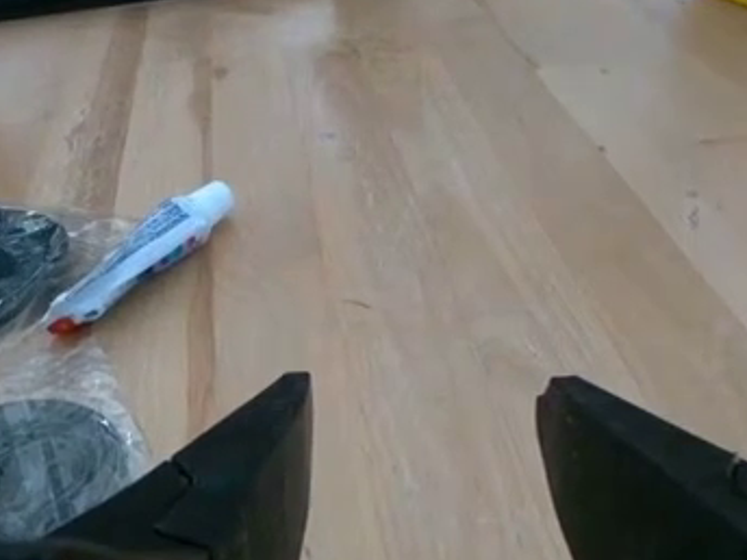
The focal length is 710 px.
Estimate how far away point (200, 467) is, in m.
0.073
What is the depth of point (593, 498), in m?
0.087
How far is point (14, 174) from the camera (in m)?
0.362
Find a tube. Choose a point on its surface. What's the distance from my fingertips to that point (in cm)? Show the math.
Where the fingertips would meet: at (421, 401), depth ≈ 10.9 cm
Tube: at (140, 257), depth ≈ 27.5 cm
Ahead = object depth - fingertip depth = 27.5 - 10.9 = 16.6 cm
Right of the fingertips ≈ -9.4 cm
Down from the fingertips ≈ -2.8 cm
Straight-line distance = √(ahead² + right² + down²) = √(16.6² + (-9.4)² + (-2.8)²) = 19.3 cm
